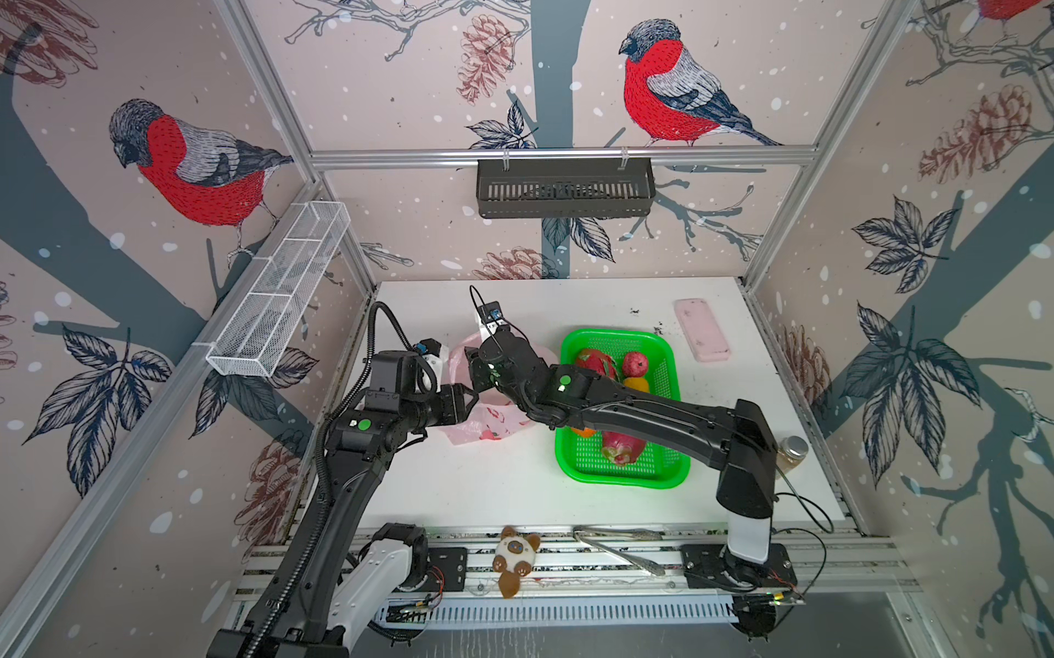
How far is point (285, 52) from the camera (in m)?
0.804
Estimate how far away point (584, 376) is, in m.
0.557
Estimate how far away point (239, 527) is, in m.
0.746
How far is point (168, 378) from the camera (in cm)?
60.6
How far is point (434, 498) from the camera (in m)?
0.837
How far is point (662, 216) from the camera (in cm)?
112.7
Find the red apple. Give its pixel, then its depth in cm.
(635, 363), 97.2 cm
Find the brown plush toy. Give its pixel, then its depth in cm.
(515, 554), 73.6 cm
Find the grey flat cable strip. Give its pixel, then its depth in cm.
(583, 532), 79.9 cm
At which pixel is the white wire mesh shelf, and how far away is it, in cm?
(285, 276), 82.7 cm
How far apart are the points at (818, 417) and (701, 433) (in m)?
0.720
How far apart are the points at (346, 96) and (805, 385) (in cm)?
130.1
